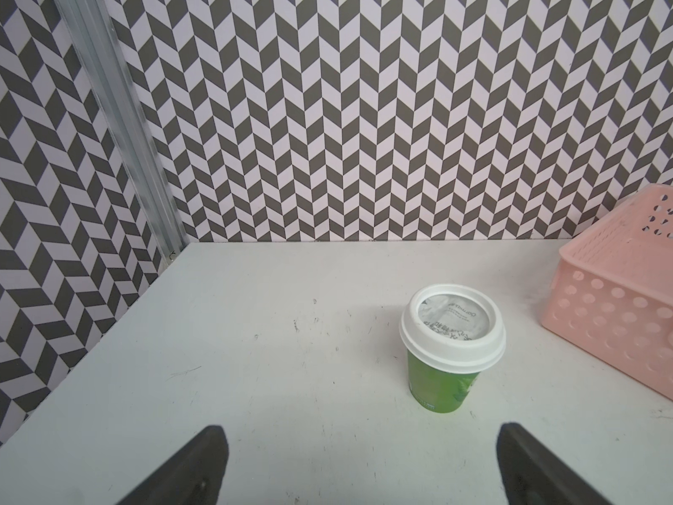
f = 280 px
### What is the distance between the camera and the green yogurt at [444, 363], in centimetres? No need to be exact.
17 centimetres

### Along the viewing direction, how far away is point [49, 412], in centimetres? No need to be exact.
23 centimetres

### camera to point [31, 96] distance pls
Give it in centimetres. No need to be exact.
30 centimetres

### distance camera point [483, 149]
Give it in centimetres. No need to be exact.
42 centimetres

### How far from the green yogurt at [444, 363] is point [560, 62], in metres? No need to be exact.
0.41 metres

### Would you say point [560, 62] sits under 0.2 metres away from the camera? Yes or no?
no

